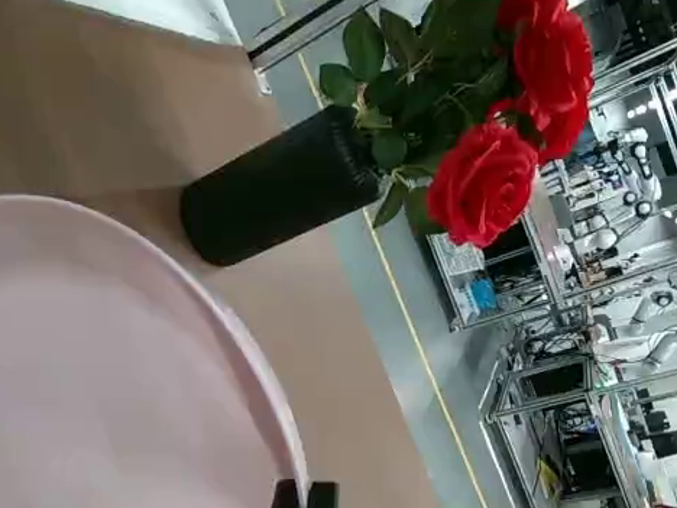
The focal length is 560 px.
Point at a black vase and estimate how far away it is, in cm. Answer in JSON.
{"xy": [308, 175], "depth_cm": 49.9}
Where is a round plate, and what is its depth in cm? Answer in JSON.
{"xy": [84, 420], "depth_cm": 18.6}
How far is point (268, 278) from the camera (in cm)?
66.8
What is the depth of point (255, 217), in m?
0.535
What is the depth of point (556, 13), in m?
0.411
